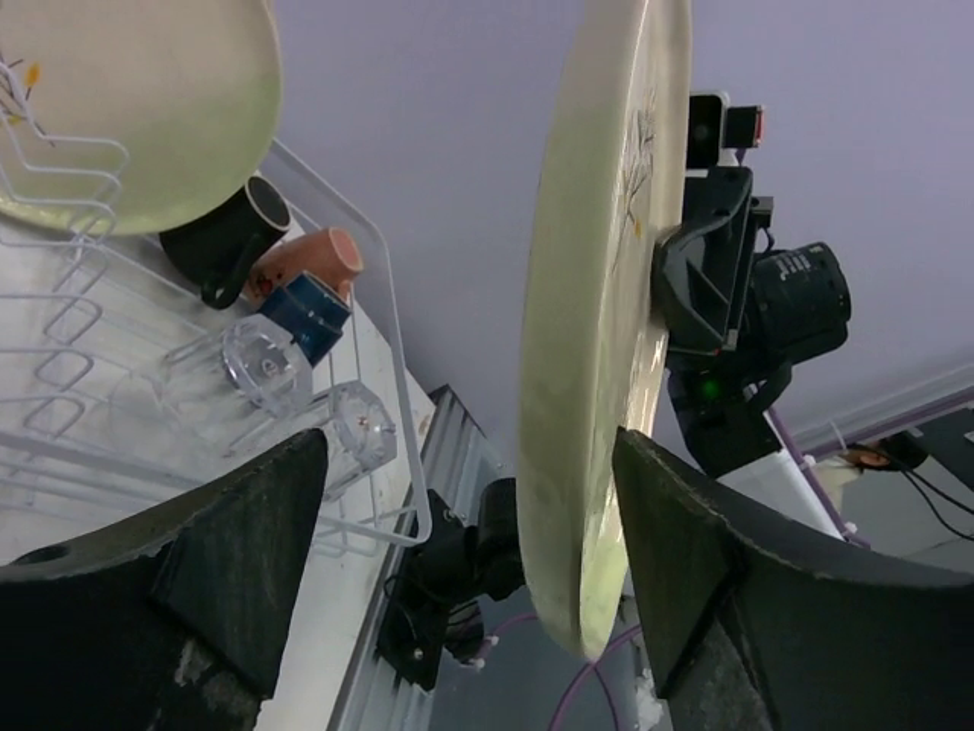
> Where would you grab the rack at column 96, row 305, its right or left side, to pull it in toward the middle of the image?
Right.
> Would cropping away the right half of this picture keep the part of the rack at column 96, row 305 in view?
Yes.
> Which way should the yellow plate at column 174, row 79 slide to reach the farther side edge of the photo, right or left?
Right.
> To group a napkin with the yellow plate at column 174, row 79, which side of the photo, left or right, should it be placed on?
Left.
